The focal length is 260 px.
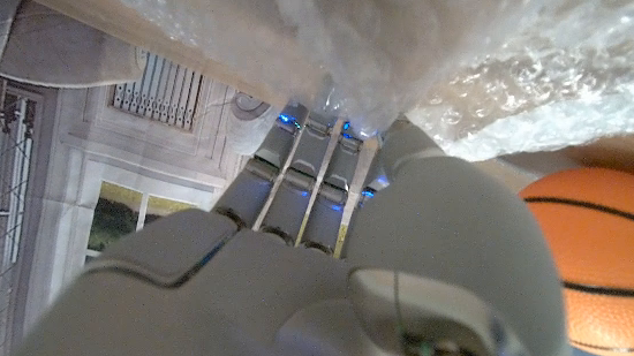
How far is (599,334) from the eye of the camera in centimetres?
13.6

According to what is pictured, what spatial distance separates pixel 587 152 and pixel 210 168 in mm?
483

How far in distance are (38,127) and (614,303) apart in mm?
687

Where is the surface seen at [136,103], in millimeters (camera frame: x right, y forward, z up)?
(-303, 447, 116)

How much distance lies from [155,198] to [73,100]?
186 mm

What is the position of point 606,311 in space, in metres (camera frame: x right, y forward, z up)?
(0.158, 0.132, -0.067)

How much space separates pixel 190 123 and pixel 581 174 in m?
0.498

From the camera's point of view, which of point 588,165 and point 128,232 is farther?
point 128,232

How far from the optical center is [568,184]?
0.162 m

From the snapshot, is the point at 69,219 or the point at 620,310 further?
the point at 69,219

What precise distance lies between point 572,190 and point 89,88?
615 millimetres

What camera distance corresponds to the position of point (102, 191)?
17.91 inches

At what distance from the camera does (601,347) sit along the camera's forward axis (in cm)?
14.0

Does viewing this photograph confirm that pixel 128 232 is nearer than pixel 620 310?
No

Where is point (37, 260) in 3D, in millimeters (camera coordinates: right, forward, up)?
(-484, 454, -134)

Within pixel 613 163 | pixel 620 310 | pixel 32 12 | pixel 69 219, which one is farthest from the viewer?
pixel 69 219

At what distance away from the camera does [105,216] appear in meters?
0.459

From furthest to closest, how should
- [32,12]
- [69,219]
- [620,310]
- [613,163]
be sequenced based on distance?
[69,219], [32,12], [613,163], [620,310]

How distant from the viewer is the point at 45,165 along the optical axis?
438 mm

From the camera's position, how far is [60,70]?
421 mm

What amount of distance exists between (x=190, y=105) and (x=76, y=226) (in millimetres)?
278

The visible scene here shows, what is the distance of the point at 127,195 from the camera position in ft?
1.506

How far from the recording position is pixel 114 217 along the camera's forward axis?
0.461 m
